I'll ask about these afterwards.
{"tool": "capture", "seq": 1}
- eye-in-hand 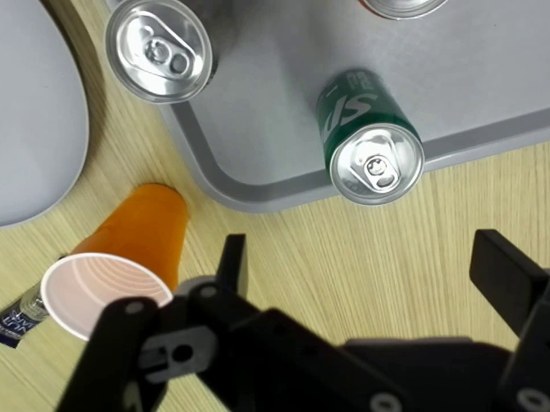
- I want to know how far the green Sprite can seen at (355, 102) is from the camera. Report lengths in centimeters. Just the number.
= 25.3
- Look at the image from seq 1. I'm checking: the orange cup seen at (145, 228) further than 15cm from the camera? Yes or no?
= Yes.
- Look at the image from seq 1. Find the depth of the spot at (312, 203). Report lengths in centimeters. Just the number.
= 38.3
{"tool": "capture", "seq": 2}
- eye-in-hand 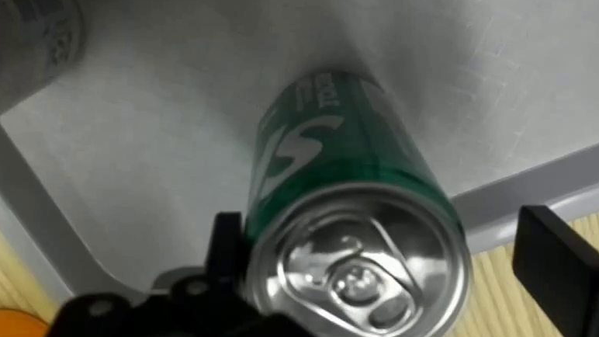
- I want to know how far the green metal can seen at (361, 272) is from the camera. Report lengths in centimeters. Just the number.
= 13.9
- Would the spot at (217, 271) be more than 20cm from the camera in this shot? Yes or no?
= No.
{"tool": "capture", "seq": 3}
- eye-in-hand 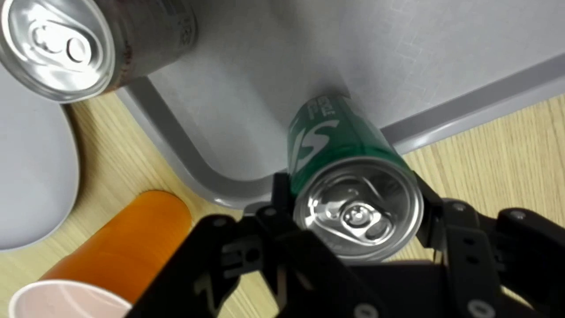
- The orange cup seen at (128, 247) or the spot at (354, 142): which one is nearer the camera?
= spot at (354, 142)
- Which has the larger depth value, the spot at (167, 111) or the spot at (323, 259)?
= spot at (167, 111)
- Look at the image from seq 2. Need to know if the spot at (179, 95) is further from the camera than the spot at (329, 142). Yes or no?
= Yes.
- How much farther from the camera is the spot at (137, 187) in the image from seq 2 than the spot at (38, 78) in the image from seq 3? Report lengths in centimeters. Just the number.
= 10.5
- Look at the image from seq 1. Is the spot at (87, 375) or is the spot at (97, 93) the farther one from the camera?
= spot at (97, 93)
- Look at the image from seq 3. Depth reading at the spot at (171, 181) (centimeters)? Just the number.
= 28.9
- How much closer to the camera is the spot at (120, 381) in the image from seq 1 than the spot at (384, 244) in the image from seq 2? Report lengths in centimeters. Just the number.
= 5.5
